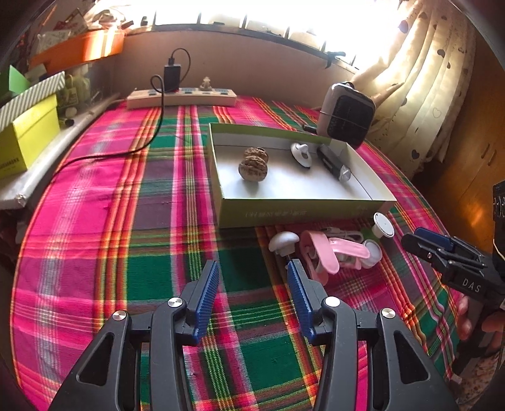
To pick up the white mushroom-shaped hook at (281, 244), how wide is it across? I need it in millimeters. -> Approx. 19 millimeters
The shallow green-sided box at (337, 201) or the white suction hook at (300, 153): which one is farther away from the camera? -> The white suction hook
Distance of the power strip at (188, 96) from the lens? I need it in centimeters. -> Approx. 34.8 centimeters
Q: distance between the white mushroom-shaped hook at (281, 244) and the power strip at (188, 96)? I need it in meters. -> Approx. 0.379 meters
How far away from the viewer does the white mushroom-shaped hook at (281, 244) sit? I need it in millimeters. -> Approx. 147 millimeters
